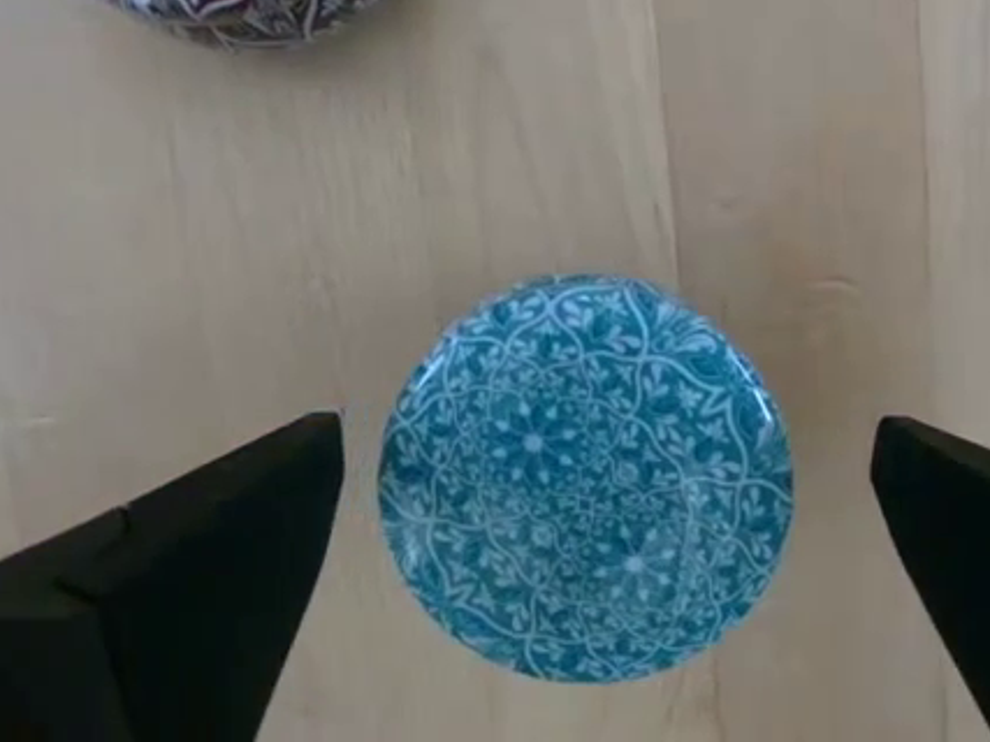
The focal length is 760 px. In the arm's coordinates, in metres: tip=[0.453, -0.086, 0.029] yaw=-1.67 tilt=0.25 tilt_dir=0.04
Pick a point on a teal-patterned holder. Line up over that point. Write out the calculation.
Teal-patterned holder: pixel (585, 476)
Where the gripper would land: (619, 449)
Gap right in the picture ≈ -0.005 m
Gap up in the picture ≈ -0.002 m
Picture right, in the arm's axes = (cos(yaw), sin(yaw)) = (cos(-1.67), sin(-1.67)) = (-0.099, -0.995)
Picture up, in the arm's axes = (-sin(yaw), cos(yaw)) = (0.995, -0.099)
Move = gap right × picture right + gap up × picture up = -0.005 × (-0.099, -0.995) + (-0.002) × (0.995, -0.099) = (-0.001, 0.005) m
New position = tip + move = (0.453, -0.086) + (-0.001, 0.005) = (0.452, -0.081) m
Length of the move = √((-0.001)² + 0.005²) = 0.005 m
Lined up before the move (within 0.02 m)? 0.005 < 0.02, so yes
